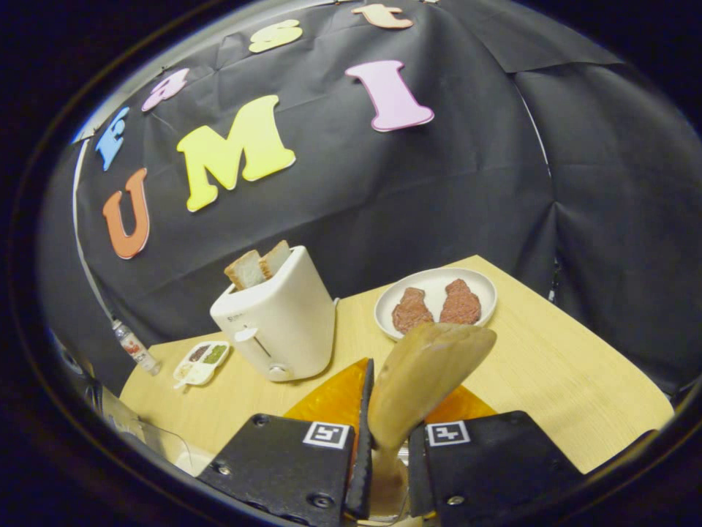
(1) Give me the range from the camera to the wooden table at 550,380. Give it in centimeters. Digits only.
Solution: 15.0
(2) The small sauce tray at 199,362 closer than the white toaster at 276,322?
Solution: No.
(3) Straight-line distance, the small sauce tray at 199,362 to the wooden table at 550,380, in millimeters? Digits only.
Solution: 622
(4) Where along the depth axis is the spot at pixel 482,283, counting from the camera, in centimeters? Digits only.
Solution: 34.8
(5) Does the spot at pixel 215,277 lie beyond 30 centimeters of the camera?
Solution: Yes.
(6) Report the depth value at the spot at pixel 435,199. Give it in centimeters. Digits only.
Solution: 56.5
